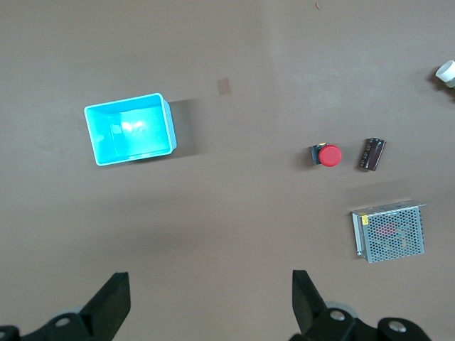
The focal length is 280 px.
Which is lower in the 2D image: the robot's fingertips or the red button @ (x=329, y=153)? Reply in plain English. In the 2D image, the robot's fingertips appear lower than the red button @ (x=329, y=153).
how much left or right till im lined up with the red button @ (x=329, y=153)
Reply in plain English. Looks like 182 millimeters to the right.
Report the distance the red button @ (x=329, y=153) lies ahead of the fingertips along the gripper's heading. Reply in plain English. Estimated 319 millimeters.
